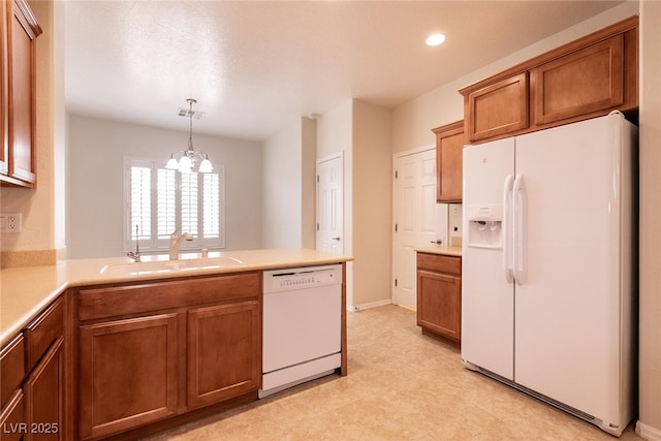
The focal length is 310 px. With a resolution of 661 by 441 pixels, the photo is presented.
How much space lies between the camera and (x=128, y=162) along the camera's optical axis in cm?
527

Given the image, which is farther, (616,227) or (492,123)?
(492,123)

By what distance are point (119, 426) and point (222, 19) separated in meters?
2.85

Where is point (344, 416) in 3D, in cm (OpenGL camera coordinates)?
(9, -121, -192)

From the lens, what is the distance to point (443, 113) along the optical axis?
12.4 ft

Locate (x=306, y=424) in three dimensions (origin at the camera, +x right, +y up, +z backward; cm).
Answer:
(-14, -121, -184)

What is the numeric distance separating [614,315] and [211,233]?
581cm

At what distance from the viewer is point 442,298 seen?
2.98 m

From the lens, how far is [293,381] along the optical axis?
7.16ft

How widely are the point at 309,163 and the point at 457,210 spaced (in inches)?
95.9

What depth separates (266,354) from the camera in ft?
6.72

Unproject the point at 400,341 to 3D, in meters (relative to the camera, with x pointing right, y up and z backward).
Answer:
(0.70, -1.21, -3.13)

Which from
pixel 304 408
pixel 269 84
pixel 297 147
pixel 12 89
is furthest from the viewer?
pixel 297 147

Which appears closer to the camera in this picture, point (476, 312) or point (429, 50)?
point (476, 312)

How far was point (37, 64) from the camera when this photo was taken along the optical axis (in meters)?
1.94

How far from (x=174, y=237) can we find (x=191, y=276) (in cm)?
63

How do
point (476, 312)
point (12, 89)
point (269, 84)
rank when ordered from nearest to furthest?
point (12, 89) < point (476, 312) < point (269, 84)

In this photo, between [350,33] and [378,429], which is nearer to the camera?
[378,429]

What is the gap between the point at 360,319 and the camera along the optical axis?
379 centimetres

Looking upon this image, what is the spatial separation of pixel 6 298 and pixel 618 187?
289cm

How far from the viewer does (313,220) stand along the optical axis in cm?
512

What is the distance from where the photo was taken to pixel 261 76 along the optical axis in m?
3.56

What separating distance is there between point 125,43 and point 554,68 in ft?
11.5
